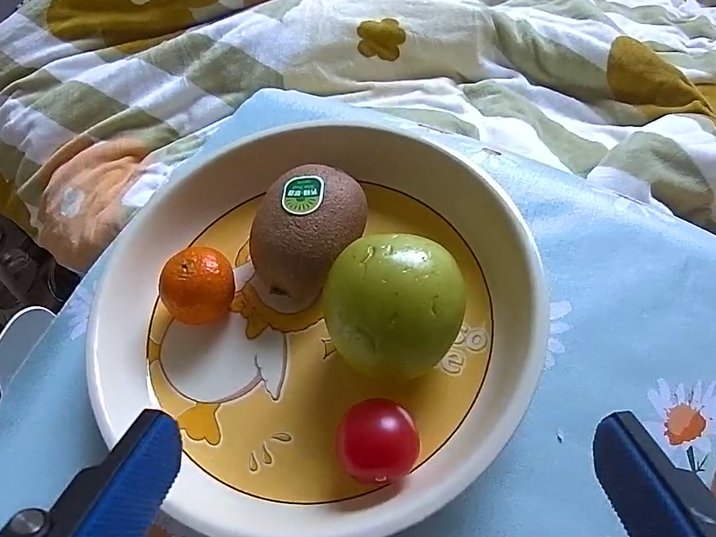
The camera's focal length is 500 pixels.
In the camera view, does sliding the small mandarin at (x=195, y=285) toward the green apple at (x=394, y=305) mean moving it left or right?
Right
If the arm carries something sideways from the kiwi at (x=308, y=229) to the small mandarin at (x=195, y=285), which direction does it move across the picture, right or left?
Left
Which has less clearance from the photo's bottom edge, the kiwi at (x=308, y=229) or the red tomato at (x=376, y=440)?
The red tomato
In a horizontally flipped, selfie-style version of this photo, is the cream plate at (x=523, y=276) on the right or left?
Left
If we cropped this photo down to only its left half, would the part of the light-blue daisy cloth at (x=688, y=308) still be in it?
No
